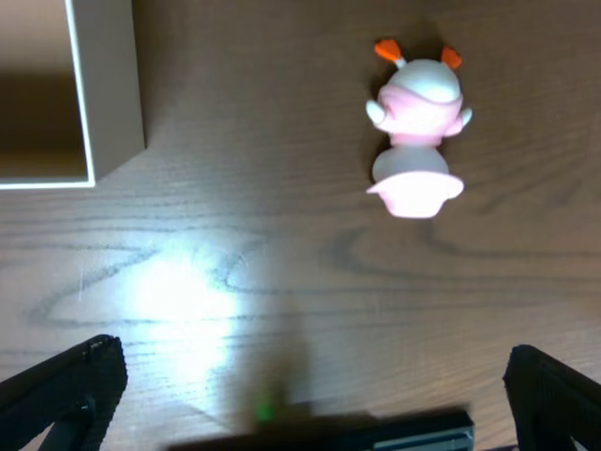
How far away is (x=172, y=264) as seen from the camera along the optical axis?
31.5cm

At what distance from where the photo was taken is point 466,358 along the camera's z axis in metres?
0.38

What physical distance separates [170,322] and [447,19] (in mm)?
310

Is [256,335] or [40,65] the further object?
[256,335]

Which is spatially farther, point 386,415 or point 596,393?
point 386,415

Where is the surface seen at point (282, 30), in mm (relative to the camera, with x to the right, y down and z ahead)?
(-12, -131, 273)

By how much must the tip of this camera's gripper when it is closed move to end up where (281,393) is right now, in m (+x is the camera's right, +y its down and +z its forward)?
(-0.020, 0.117, 0.270)

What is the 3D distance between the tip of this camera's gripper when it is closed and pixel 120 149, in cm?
18.5

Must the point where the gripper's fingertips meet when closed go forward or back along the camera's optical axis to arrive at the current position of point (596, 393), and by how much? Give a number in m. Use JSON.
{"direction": "back", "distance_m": 0.027}

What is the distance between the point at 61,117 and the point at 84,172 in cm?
9.1

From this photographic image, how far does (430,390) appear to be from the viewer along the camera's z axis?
386 mm

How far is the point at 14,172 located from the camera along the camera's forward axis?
0.21 meters

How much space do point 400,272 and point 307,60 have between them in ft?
0.60

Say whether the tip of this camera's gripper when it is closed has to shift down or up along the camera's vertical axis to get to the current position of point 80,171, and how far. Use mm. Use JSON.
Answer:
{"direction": "up", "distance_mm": 63}

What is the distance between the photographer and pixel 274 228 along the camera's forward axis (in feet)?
1.04

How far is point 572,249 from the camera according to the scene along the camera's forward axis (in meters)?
0.36

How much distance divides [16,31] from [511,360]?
315mm

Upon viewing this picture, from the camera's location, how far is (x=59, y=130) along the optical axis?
0.897ft

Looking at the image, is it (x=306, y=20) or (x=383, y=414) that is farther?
(x=383, y=414)

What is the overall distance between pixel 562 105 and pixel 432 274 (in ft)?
0.56

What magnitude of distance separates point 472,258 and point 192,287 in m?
0.24

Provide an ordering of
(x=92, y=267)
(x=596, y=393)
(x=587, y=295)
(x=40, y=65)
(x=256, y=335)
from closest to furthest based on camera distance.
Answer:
(x=596, y=393), (x=40, y=65), (x=92, y=267), (x=256, y=335), (x=587, y=295)

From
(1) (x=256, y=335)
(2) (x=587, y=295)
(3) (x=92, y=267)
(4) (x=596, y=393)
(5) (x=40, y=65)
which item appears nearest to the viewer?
(4) (x=596, y=393)

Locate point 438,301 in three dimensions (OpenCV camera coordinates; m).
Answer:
(0.122, 0.067, 0.355)

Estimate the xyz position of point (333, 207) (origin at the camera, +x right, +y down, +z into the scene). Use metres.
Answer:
(0.026, -0.014, 0.317)

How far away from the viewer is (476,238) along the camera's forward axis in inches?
13.41

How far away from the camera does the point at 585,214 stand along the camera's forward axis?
0.35m
